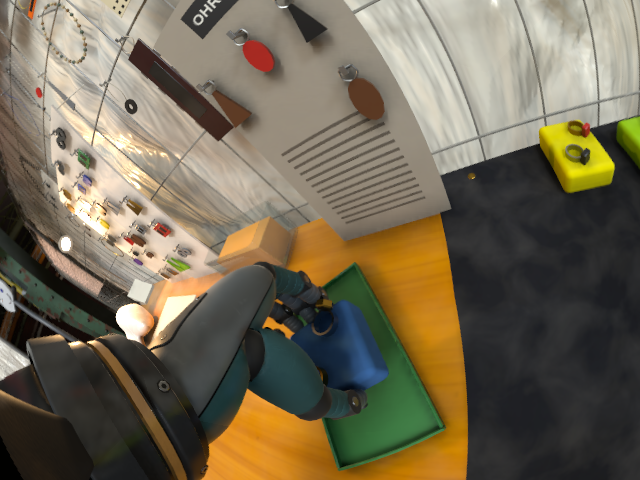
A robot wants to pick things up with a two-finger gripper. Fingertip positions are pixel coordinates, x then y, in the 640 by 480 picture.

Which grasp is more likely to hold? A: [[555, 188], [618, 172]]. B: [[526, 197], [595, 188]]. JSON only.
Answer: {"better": "A", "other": "slips"}

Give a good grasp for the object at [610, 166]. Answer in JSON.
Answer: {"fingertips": [[553, 187], [619, 172]]}

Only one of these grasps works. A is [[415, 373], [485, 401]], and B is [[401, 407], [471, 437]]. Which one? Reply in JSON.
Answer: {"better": "B", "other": "finger_hits_object"}

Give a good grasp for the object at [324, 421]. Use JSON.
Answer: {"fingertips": [[383, 341], [406, 325]]}

